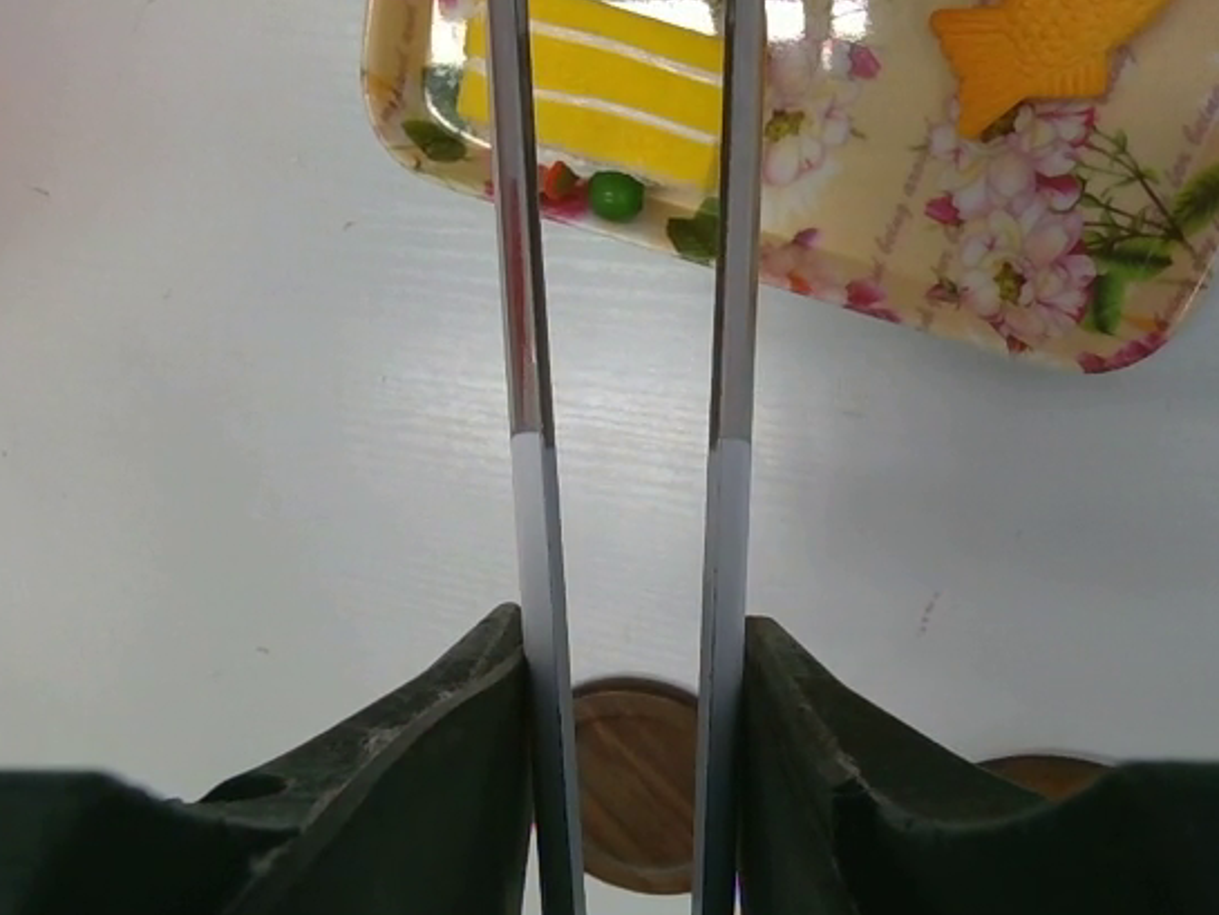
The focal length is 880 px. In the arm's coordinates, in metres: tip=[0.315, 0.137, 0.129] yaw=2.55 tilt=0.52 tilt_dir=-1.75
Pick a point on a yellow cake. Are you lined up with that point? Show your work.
Yellow cake: pixel (627, 83)
Going straight down, the gripper lands at: (634, 622)
Gap right in the picture ~ -0.023 m
Gap up in the picture ~ 0.088 m
Picture right, in the arm's axes = (cos(yaw), sin(yaw)) = (cos(2.55), sin(2.55)) = (-0.830, 0.558)
Picture up, in the arm's axes = (-sin(yaw), cos(yaw)) = (-0.558, -0.830)
Move = gap right * picture right + gap up * picture up = -0.023 * (-0.830, 0.558) + 0.088 * (-0.558, -0.830) = (-0.030, -0.086) m
Goal = tip + move = (0.315, 0.137) + (-0.030, -0.086) = (0.285, 0.051) m
Distance to move = sqrt((-0.030)**2 + (-0.086)**2) = 0.091 m
Lined up (within 0.02 m)? 0.091 >= 0.02, so no
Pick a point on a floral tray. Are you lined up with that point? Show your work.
Floral tray: pixel (1061, 238)
Going straight down, the gripper lands at: (634, 622)
Gap right in the picture ~ 0.079 m
Gap up in the picture ~ 0.054 m
Picture right, in the arm's axes = (cos(yaw), sin(yaw)) = (cos(2.55), sin(2.55)) = (-0.830, 0.558)
Picture up, in the arm's axes = (-sin(yaw), cos(yaw)) = (-0.558, -0.830)
Move = gap right * picture right + gap up * picture up = 0.079 * (-0.830, 0.558) + 0.054 * (-0.558, -0.830) = (-0.096, -0.001) m
Goal = tip + move = (0.315, 0.137) + (-0.096, -0.001) = (0.219, 0.136) m
Distance to move = sqrt((-0.096)**2 + (-0.001)**2) = 0.096 m
Lined up (within 0.02 m)? 0.096 >= 0.02, so no
